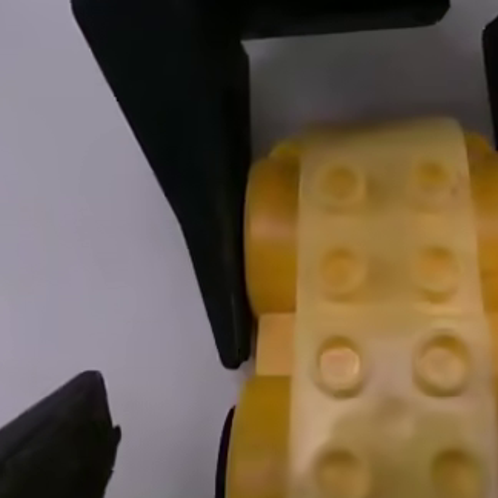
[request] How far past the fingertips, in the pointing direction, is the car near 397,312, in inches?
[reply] 0.4 in
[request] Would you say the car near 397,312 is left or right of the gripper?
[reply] Right
